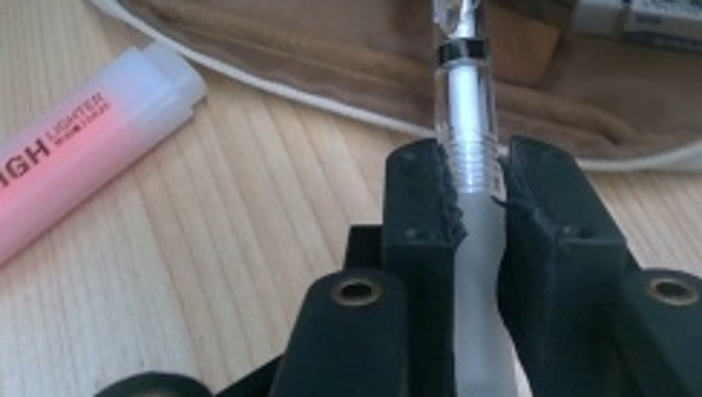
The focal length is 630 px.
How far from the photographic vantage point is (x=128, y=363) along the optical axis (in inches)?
5.85

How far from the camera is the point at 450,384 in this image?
79 millimetres

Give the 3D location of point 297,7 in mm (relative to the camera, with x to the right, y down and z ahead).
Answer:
(-15, -54, 176)

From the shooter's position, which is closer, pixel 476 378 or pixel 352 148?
pixel 476 378

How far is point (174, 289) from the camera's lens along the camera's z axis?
0.154 metres

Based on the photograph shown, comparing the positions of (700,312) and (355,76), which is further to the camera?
(355,76)

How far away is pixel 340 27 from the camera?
17.0cm

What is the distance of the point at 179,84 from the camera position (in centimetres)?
16.4

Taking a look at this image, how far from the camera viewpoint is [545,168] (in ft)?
0.289

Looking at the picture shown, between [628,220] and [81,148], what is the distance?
5.22 inches

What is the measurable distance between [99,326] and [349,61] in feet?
0.287

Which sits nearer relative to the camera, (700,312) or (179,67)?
(700,312)

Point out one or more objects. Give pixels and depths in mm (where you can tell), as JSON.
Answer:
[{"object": "eraser", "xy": [677, 4], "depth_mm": 136}, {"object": "clear pen", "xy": [464, 99]}]

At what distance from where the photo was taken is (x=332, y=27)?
17.1cm

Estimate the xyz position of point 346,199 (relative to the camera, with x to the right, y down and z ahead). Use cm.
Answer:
(-0.1, 0.0, 15.6)

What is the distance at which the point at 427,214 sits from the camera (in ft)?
0.259

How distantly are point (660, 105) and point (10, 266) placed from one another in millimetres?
164

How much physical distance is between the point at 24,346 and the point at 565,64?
5.71 inches
